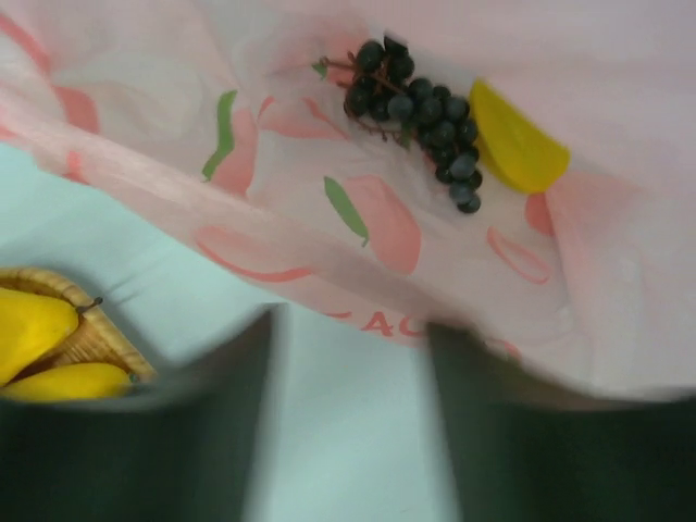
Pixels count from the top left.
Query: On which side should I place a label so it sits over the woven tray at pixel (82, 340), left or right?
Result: Left.
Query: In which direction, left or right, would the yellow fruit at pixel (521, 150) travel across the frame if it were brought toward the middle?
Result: Left.
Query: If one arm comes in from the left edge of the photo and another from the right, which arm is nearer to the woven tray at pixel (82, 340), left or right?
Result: Left.
